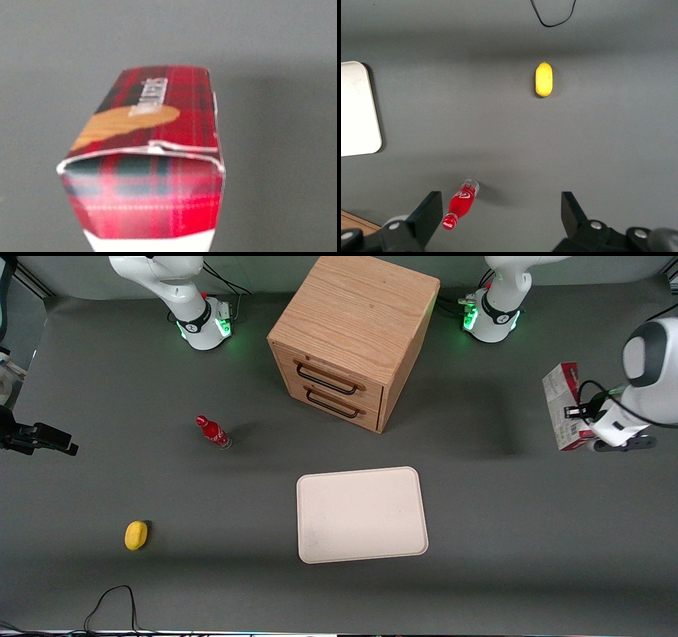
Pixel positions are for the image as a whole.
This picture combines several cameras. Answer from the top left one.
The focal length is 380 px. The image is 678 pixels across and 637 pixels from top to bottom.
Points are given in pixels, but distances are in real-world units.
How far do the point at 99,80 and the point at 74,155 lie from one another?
28.8 centimetres

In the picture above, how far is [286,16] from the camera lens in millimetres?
331

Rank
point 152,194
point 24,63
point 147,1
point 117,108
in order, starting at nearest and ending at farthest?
1. point 152,194
2. point 117,108
3. point 147,1
4. point 24,63

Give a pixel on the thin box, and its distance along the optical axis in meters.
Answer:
(146, 173), 0.087 meters

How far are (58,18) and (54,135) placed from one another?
4.58 inches

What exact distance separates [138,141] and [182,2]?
267mm

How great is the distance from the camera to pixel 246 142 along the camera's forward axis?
379mm

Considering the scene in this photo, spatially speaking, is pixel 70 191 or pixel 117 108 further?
pixel 117 108

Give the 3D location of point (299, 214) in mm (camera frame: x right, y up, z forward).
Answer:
(144, -97, 404)

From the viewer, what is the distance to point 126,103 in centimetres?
12.1

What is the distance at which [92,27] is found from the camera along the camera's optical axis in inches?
13.93

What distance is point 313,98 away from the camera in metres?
0.354

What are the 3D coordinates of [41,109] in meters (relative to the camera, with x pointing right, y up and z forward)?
(-0.125, 0.016, 0.390)

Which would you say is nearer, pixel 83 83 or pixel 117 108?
pixel 117 108

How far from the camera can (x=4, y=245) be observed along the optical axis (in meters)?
0.465

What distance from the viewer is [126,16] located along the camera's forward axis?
346mm

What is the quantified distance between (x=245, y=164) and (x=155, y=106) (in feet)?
0.938

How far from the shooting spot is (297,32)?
335 millimetres
